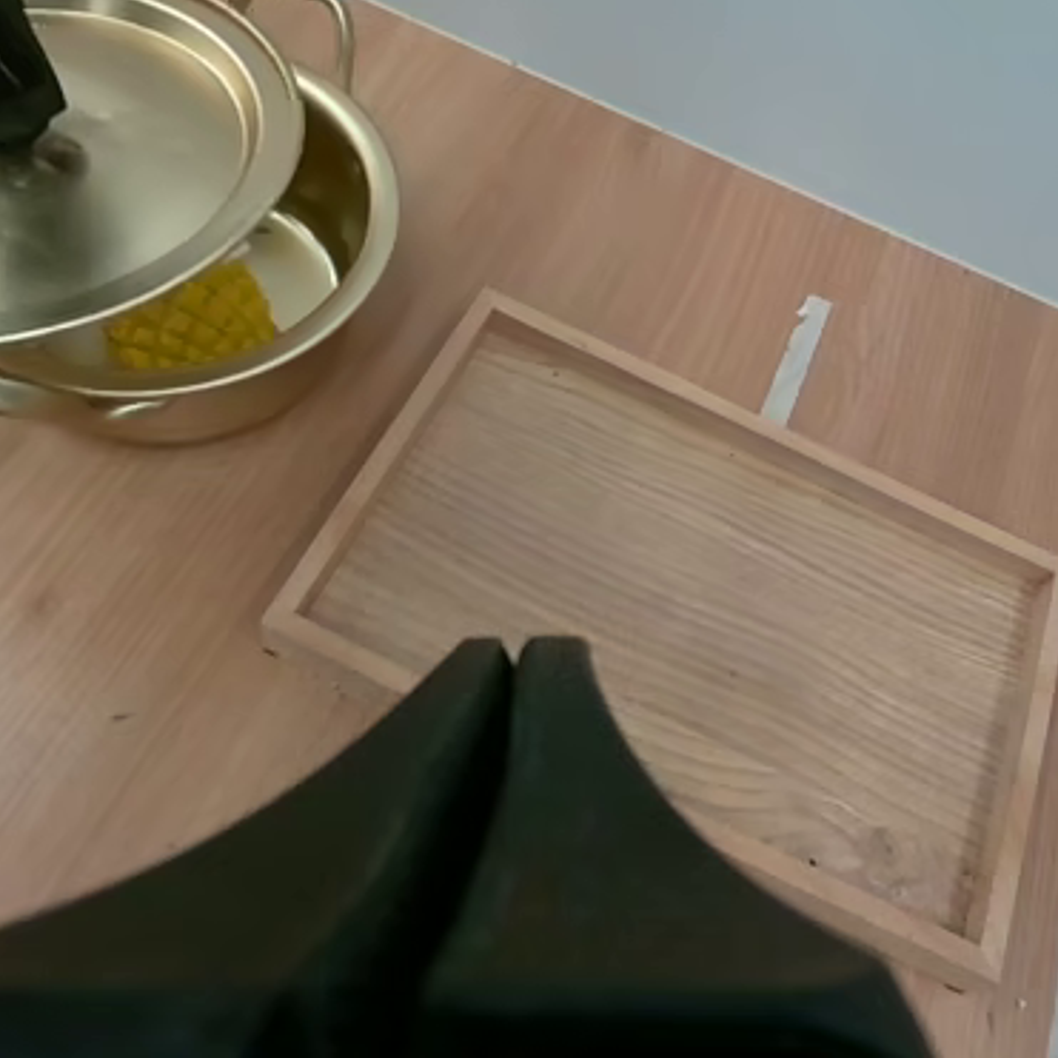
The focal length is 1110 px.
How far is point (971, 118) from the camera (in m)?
0.472
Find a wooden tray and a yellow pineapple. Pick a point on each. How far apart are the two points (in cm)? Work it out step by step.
Wooden tray: pixel (697, 603), depth: about 40.8 cm
Yellow pineapple: pixel (189, 320), depth: about 37.3 cm
Difference across the image: about 20.1 cm
Depth difference = 40.8 - 37.3 = 3.5 cm
Straight-line distance = sqrt(difference across the image^2 + depth difference^2) = sqrt(20.1^2 + 3.5^2) = 20.4 cm
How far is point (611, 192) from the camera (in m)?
0.517
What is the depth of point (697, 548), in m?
0.419
